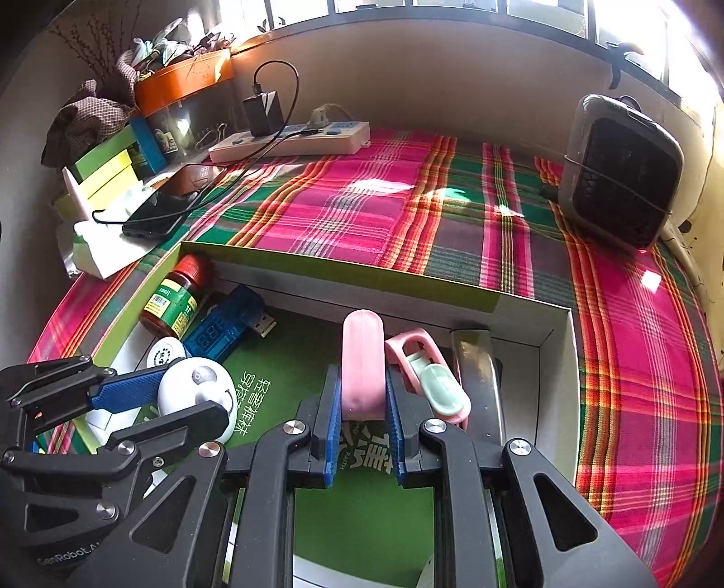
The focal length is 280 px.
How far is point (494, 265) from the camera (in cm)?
17.2
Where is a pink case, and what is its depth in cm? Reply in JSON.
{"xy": [363, 331], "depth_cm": 11.9}
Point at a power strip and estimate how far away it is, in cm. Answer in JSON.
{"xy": [338, 137], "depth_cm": 29.2}
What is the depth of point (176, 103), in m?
0.331
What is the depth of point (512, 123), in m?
0.300
